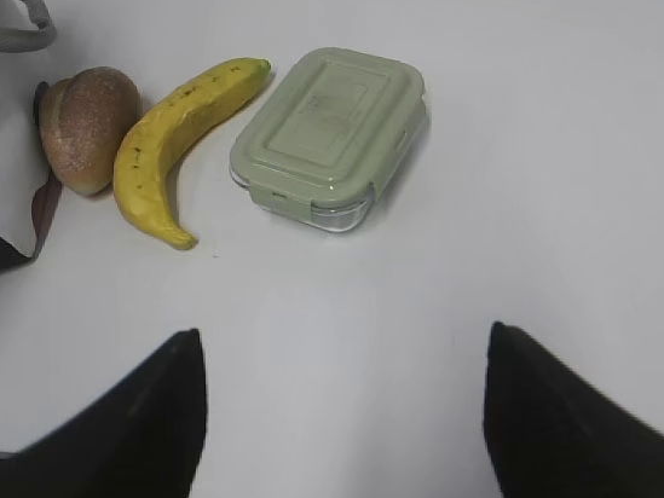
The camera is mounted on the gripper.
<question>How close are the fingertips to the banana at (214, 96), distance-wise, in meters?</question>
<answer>0.397 m.</answer>
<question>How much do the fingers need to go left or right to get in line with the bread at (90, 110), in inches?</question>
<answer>7.1 in left.</answer>
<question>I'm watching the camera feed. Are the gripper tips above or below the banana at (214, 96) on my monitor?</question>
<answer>Below.</answer>
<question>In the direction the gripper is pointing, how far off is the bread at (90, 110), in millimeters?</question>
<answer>343 mm.</answer>
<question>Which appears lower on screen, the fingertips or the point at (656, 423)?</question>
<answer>The point at (656, 423).</answer>
